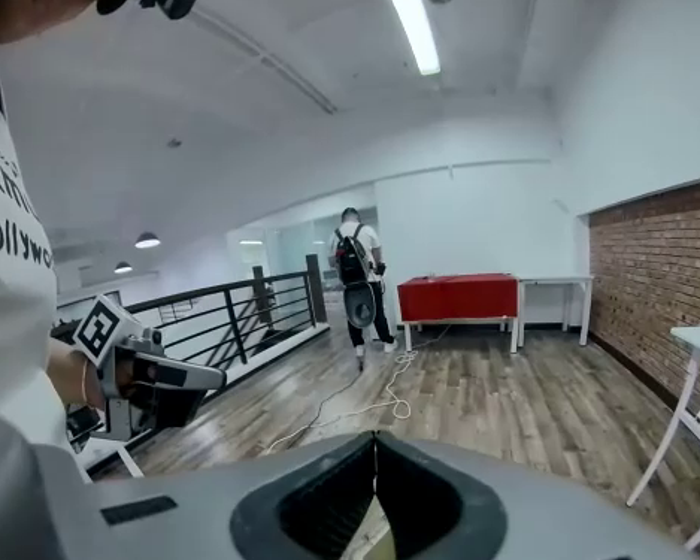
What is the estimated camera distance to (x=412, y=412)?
1.294m

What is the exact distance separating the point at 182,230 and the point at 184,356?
14.409 feet

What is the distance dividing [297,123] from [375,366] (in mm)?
3840

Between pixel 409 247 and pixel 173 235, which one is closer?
pixel 409 247

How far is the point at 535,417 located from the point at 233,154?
5.723 m

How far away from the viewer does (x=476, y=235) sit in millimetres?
2559

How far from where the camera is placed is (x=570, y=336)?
1871 mm

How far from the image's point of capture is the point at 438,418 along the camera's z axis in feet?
3.883

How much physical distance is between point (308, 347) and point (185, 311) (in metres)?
1.565

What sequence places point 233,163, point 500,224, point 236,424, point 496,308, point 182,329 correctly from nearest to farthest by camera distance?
point 236,424 → point 496,308 → point 182,329 → point 500,224 → point 233,163

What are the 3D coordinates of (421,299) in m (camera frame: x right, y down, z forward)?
(0.722, 0.186, 2.203)

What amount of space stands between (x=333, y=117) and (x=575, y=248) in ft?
12.241

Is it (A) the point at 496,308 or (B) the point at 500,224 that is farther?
(B) the point at 500,224

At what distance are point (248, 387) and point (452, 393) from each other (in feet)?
6.247

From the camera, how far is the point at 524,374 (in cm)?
143.1

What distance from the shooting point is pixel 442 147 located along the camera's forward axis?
261.1 cm

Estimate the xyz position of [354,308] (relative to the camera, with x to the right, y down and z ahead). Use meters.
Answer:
(0.041, 0.273, 2.180)

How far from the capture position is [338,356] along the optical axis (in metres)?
2.511

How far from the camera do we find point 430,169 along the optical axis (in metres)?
2.717

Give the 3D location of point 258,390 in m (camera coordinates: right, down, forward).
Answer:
(-0.889, 1.010, 1.925)

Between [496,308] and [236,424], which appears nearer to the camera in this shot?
[236,424]

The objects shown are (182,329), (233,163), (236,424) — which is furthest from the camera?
(233,163)

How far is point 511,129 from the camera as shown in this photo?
220.0 cm
